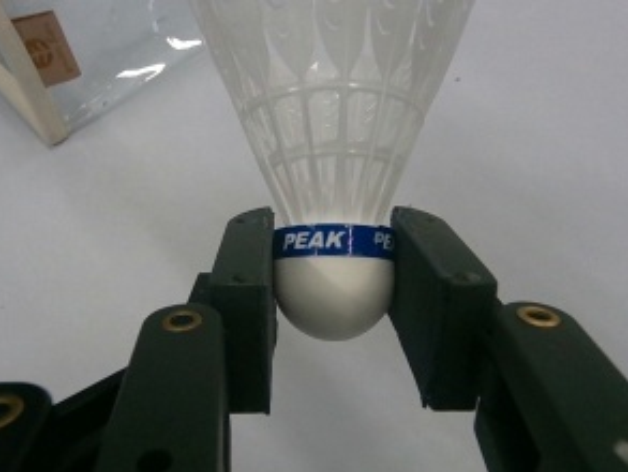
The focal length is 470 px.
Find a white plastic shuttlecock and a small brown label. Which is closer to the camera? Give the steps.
White plastic shuttlecock: pixel (333, 161), depth: about 10.0 cm
Small brown label: pixel (46, 43), depth: about 20.3 cm
Compare the depths: 10.0 < 20.3
Closer to the camera: white plastic shuttlecock
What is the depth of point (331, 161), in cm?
10.0
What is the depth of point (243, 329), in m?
0.08
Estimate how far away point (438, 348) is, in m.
0.08
